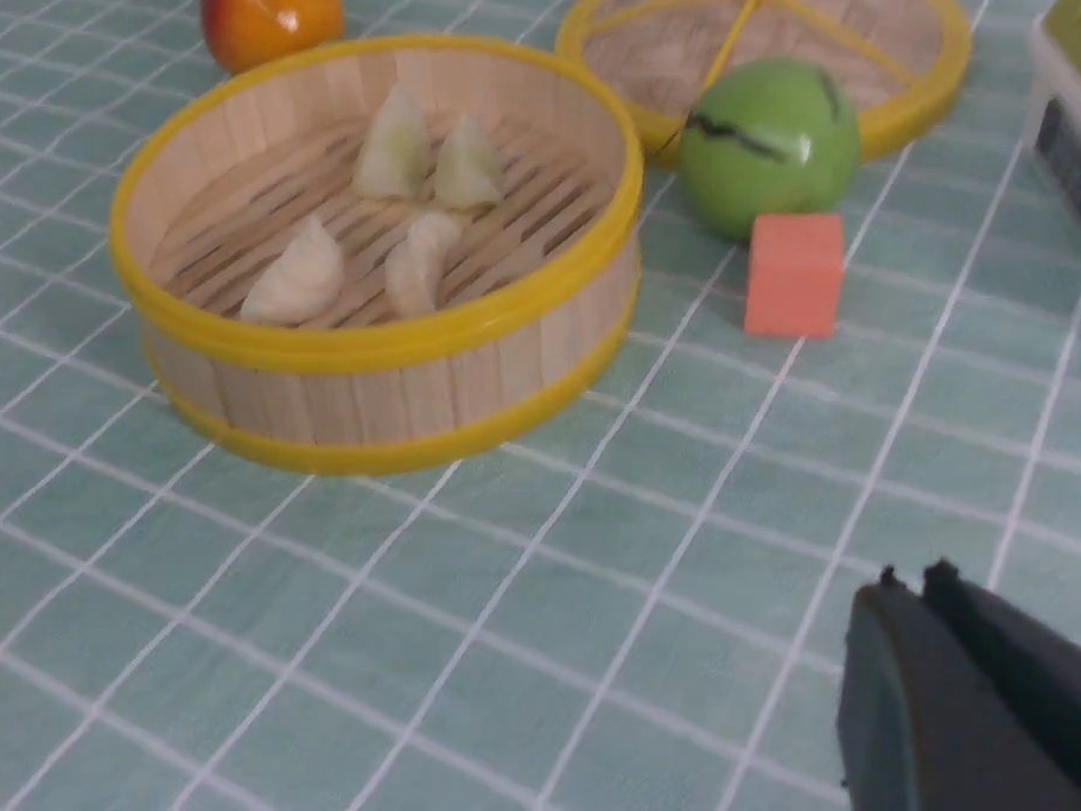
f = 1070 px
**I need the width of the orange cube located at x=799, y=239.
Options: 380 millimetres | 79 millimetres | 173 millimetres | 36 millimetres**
36 millimetres

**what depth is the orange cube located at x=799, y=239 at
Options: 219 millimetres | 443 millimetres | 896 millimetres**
443 millimetres

